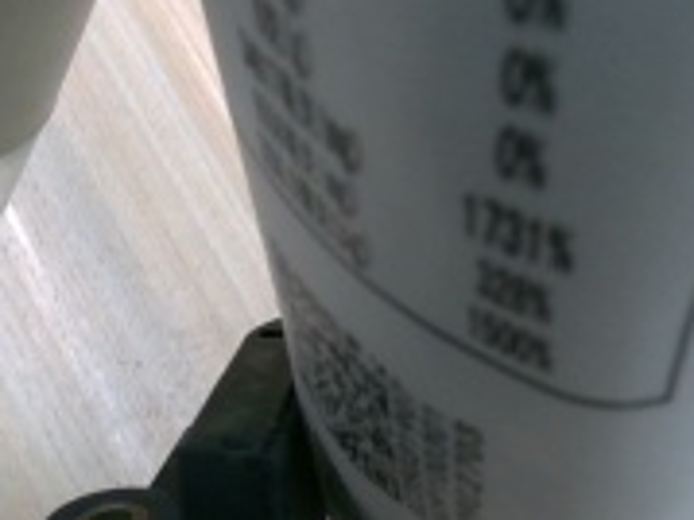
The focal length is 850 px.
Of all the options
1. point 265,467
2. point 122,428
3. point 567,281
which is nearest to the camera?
point 567,281

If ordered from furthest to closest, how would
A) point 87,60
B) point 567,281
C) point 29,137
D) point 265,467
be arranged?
point 87,60
point 29,137
point 265,467
point 567,281

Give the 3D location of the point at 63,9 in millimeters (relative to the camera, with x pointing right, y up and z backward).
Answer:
(-30, 27, -96)

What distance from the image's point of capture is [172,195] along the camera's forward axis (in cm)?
21.2

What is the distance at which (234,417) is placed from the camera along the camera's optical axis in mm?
80

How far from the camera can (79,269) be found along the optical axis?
0.619 feet

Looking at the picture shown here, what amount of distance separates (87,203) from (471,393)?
0.521 feet

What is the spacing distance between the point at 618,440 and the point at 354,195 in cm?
2.3

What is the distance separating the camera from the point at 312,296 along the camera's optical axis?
6.2cm

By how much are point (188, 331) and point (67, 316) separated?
0.085 ft

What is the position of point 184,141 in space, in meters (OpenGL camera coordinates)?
(-0.040, 0.029, -0.222)

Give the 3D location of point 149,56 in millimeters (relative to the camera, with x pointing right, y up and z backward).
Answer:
(-50, 52, -230)

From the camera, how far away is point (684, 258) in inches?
1.68

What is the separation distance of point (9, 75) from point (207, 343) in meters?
0.105

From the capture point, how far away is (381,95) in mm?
46

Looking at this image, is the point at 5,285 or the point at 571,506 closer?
the point at 571,506

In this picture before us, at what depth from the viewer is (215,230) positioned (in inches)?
8.38

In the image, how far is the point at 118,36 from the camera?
22.9cm

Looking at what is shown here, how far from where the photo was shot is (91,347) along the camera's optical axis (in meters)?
0.181

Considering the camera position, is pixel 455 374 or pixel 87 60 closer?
pixel 455 374

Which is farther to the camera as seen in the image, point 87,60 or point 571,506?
point 87,60

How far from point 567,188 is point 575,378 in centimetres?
1.3

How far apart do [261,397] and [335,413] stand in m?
0.016
